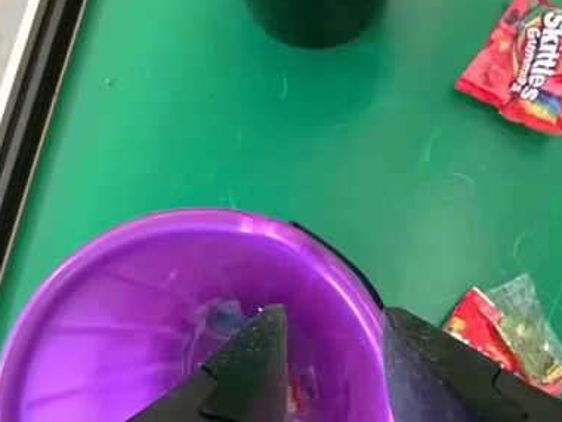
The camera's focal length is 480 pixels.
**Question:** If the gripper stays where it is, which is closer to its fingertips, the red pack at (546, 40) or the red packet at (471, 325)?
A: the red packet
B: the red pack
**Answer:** A

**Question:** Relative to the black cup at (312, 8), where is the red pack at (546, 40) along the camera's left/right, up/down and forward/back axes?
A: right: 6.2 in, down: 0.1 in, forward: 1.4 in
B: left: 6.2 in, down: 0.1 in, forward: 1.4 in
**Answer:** A

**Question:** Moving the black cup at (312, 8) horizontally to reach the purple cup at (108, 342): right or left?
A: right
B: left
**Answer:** B

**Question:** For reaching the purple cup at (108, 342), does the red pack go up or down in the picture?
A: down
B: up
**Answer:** A

